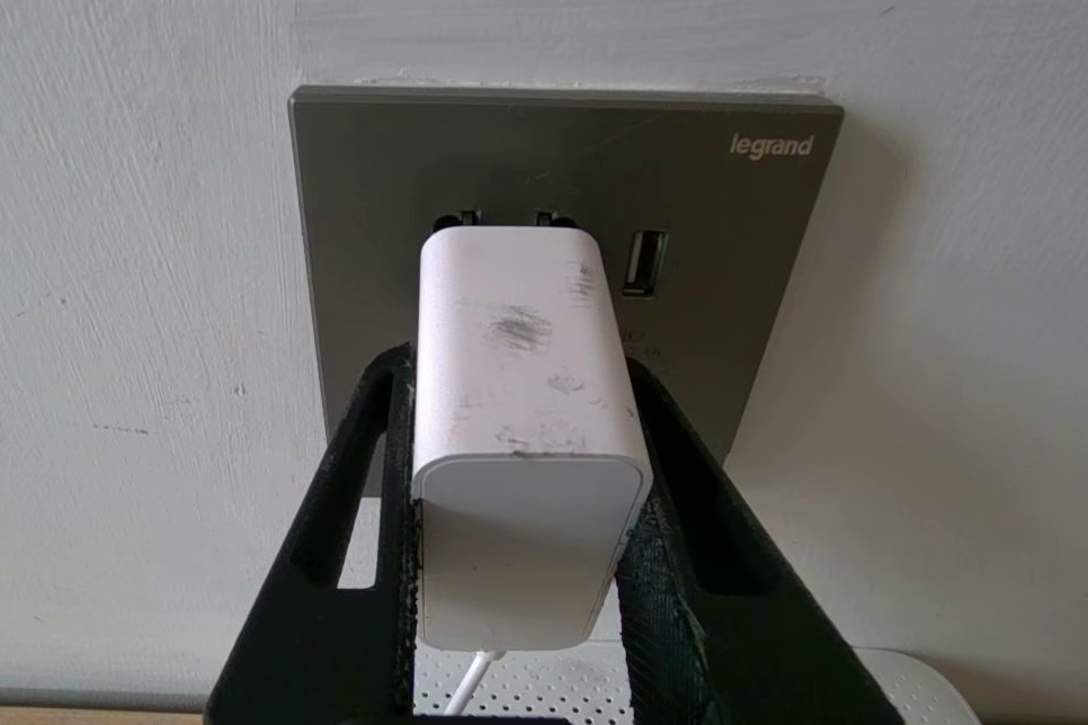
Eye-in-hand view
Input: Hey, how wide's the small white cube-shaped adapter @ 531,456?
Output: 1.2 inches.
Input: Out of the small white cube-shaped adapter @ 531,456 and the dark grey wall socket @ 681,175, which one is the farther away?
Output: The dark grey wall socket.
Input: What is the longest dimension of the small white cube-shaped adapter @ 531,456?
Output: 2.8 inches.
